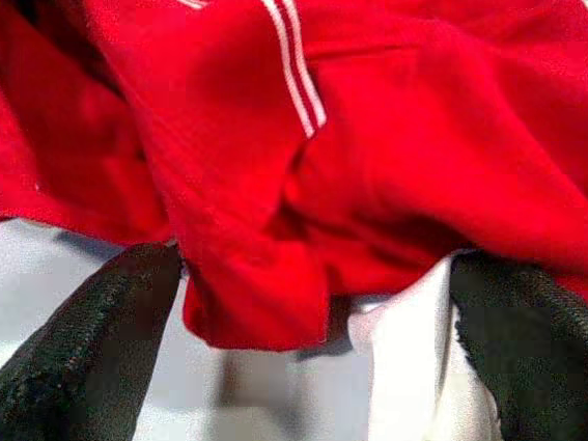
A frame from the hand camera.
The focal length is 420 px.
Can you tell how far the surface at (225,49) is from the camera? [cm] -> 9.0
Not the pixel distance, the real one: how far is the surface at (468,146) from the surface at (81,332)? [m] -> 0.082
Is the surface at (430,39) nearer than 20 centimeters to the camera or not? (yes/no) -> Yes.
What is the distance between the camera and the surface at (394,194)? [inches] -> 3.6
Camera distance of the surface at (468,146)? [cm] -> 9.0
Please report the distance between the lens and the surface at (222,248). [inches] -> 3.6
